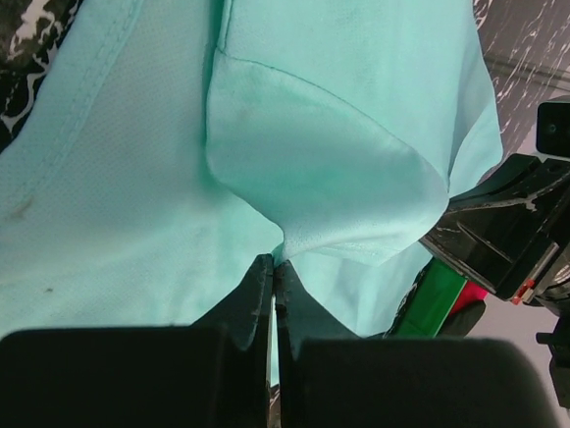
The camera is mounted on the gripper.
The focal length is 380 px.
1. Please tell me the depth of pixel x=192, y=36 as seen from the camera. Give it in inches. Leave out the unit.
5.1
2. Please tell me the depth of pixel x=516, y=33 as seen from the camera. Give it in inches. Leave out the unit.
15.9
3. Order pixel x=503, y=40 and pixel x=519, y=156 by distance to the camera: which is closest?
pixel x=519, y=156
4. Please determine how far apart pixel x=560, y=145 and pixel x=358, y=229 are. Give it in inches. Leave out the unit.
8.5
5. Say which is more distant from the camera: pixel x=358, y=229 or pixel x=560, y=145.
pixel x=560, y=145
6. please estimate depth for pixel x=327, y=81
Give it in inches. Leave out the unit.
7.4
7. Work out how far pixel x=519, y=156 is from pixel x=327, y=81. Give it in inches. Leave out the unit.
7.2
8. How long would a straight line from pixel x=192, y=36 to pixel x=516, y=33 be in inches? Leave out the unit.
16.2
